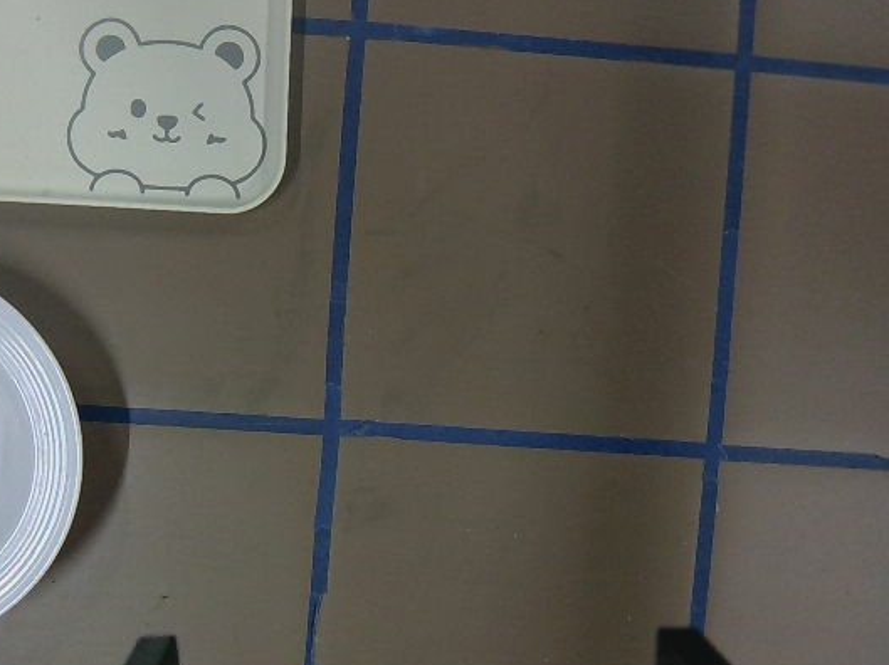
(1) Which way — right or left — should the gripper move to line up with the tray near (x=51, y=83)?
Solution: left
(2) To widen the gap from the tray near (x=51, y=83), which vertical direction should the gripper move in the picture?
Solution: down
